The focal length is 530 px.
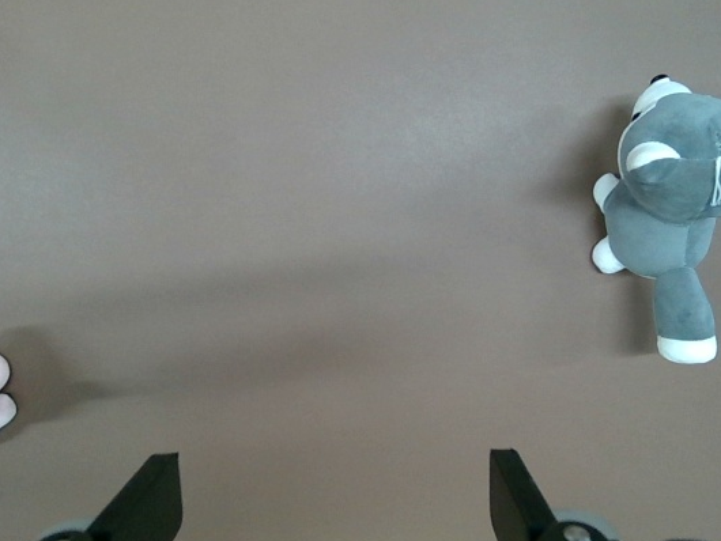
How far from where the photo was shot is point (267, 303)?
621 millimetres

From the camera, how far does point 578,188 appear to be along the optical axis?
58.7 cm

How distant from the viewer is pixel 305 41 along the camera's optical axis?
574 millimetres

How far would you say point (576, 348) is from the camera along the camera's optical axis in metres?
0.616

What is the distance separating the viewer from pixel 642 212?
507 mm

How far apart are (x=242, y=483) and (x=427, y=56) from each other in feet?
1.813

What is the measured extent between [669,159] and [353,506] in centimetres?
52.3

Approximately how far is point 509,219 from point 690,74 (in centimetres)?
24.9

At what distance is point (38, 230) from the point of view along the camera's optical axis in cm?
61.8

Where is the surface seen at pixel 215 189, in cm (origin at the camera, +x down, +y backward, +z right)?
(-9.2, -60.3, -16.5)

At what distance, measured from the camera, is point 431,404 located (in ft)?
2.078

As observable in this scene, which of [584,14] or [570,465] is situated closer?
[584,14]

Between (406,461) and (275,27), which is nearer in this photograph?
(275,27)

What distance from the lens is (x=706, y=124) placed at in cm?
42.7

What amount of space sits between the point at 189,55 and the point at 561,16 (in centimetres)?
40.7

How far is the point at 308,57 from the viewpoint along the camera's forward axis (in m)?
0.577

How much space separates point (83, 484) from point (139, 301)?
0.826ft

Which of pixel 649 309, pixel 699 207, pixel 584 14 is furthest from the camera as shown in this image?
pixel 649 309

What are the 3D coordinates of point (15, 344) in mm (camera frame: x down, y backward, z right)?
(90, -639, -417)

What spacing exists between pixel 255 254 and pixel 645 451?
528 mm

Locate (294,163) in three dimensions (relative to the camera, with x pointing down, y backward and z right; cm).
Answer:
(-12.0, -59.5, -7.4)

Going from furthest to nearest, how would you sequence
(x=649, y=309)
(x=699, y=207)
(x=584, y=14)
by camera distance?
1. (x=649, y=309)
2. (x=584, y=14)
3. (x=699, y=207)

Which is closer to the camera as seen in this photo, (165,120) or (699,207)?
(699,207)
